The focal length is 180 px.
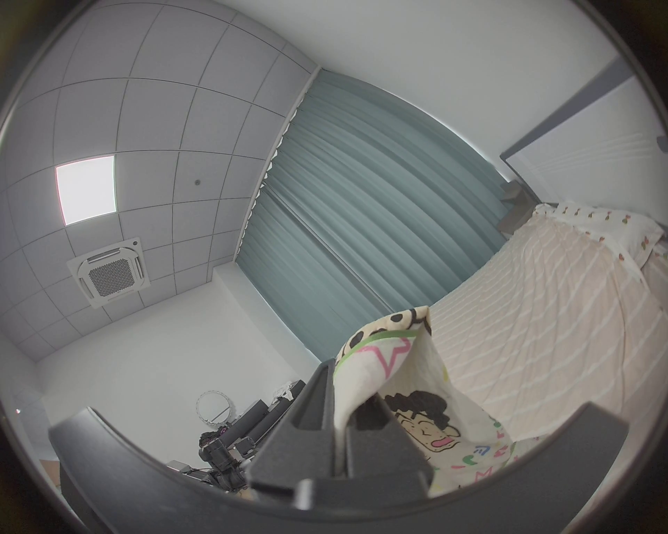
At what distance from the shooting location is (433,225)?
4.897ft

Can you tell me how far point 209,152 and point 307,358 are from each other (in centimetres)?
311.2

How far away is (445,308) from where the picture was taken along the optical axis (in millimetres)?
1150

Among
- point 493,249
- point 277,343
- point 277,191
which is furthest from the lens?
point 277,343

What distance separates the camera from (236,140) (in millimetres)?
1584

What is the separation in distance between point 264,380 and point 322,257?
216.1cm

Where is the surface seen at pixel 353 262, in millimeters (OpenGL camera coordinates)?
(225, 52, -2005)

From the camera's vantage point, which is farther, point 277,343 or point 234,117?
point 277,343

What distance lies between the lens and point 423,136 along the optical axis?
1276 millimetres

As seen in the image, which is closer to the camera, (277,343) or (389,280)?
(389,280)

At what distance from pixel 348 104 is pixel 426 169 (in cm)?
105.0

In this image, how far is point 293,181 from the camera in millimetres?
2082

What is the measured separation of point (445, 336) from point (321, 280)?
5.381 ft

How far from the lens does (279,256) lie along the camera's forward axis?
8.450 feet

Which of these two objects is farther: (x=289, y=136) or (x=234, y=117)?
(x=289, y=136)

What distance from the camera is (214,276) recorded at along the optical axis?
2.956 m

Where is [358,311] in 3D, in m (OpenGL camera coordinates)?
(0.305, -0.548, -2.177)

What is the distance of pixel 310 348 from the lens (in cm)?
288.1

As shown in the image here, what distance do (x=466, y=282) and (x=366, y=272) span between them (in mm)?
1024

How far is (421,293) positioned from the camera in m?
1.723

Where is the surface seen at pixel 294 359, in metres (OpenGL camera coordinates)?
(-0.618, -1.461, -2.626)

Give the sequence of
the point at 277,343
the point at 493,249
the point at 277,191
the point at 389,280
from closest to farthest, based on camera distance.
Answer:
the point at 493,249 < the point at 389,280 < the point at 277,191 < the point at 277,343

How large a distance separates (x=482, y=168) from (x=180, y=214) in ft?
10.283
